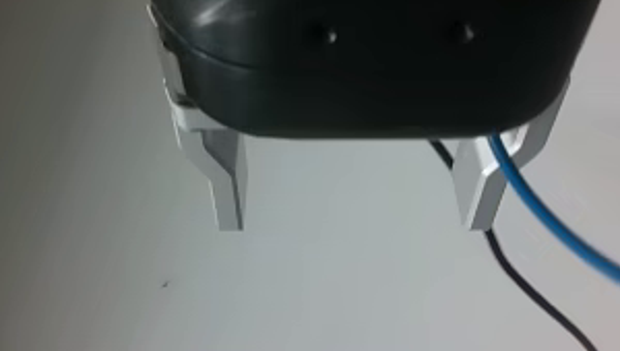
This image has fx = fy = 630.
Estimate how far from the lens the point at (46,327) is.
140.7 cm

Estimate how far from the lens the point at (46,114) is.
166.0 cm

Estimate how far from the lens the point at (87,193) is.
149.0 cm

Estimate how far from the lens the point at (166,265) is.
130.6 cm

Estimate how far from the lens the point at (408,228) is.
108.7 cm

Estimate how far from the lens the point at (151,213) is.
137.5 cm

